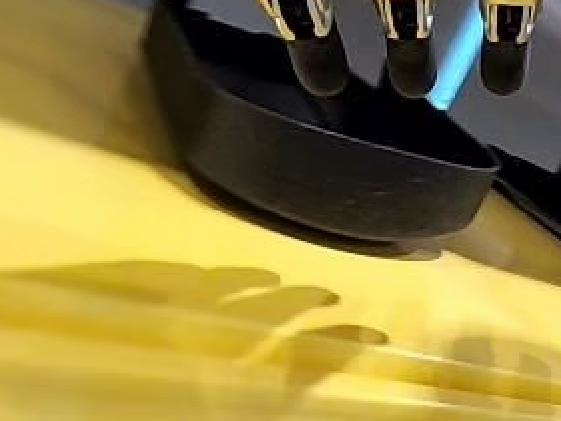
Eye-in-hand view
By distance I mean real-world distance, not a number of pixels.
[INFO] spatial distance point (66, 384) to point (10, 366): 0.01 m.
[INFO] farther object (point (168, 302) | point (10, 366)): Point (168, 302).
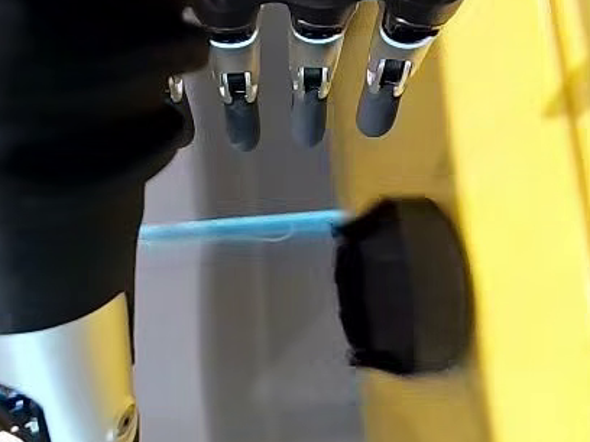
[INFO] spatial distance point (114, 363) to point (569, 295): 0.14 m.
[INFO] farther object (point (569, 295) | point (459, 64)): Point (459, 64).
